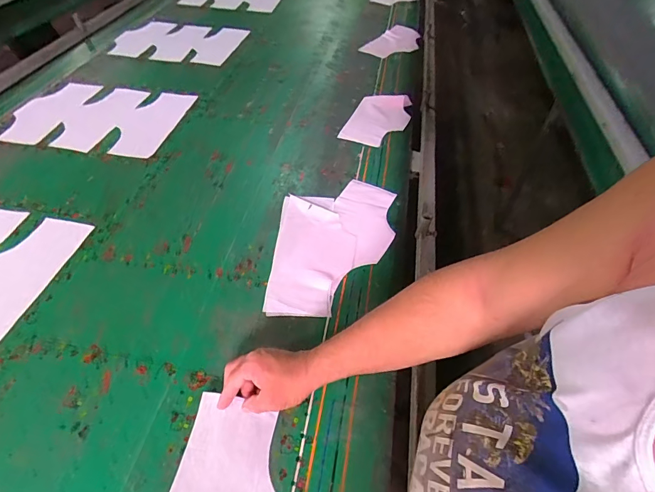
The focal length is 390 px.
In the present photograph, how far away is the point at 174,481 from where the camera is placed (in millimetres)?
503

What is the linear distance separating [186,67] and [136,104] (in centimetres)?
27.0

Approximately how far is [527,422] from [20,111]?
54.28 inches

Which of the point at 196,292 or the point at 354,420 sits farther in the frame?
the point at 196,292

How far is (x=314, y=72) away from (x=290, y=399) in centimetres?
112.5

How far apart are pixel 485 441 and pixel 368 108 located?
0.976 metres

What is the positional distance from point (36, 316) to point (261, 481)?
0.486 metres

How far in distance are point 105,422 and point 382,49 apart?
1451 mm

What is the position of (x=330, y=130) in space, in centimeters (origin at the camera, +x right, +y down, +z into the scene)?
(1.0, -32.2, 108.3)

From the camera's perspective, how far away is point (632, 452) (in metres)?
0.234

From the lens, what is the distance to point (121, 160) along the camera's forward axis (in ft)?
3.209

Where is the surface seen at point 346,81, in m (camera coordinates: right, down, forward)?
(0.060, -0.535, 1.255)

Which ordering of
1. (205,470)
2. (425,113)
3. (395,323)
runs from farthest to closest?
(425,113)
(205,470)
(395,323)

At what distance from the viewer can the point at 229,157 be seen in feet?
3.238

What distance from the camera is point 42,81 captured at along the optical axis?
1342 mm

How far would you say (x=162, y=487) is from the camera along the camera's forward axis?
500 millimetres

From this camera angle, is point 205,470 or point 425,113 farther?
point 425,113

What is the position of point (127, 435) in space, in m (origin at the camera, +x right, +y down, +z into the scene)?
(-0.283, 0.267, 0.545)

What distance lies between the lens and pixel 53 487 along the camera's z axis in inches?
19.70

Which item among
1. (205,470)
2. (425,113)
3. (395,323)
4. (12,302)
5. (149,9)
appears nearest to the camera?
(395,323)

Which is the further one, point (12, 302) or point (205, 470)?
point (12, 302)

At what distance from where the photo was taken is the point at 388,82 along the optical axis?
1.294 m

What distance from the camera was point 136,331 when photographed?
0.649 meters
